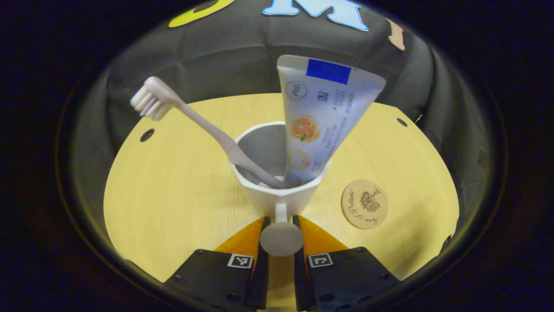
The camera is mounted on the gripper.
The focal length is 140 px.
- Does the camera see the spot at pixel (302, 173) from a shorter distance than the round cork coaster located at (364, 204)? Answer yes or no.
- Yes.
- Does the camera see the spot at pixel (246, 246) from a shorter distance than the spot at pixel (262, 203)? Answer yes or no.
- Yes.
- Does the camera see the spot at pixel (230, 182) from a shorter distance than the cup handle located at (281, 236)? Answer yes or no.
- No.
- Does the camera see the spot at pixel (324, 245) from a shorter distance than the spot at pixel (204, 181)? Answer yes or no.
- Yes.
